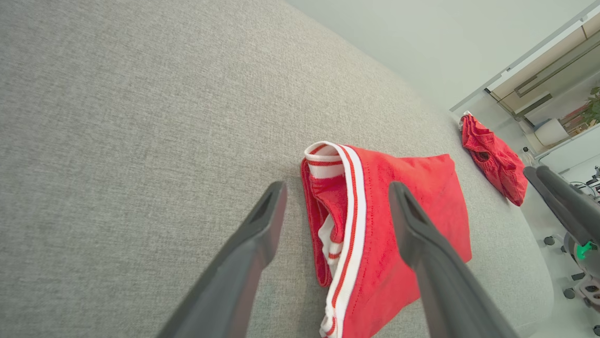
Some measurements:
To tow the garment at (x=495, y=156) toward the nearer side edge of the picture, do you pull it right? yes
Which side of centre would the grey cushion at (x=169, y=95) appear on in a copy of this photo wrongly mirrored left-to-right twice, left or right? left
